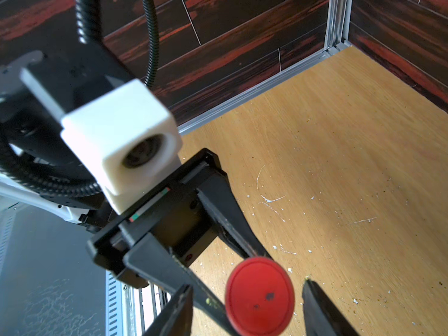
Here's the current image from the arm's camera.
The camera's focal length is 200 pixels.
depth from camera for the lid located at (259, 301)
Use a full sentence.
The z-distance from the camera to the lid located at (259, 301) is 3.7 in.
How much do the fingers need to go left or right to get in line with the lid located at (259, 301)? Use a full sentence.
Seen from the wrist camera, the lid located at (259, 301) is offset from the fingertips by 0.3 in to the right.
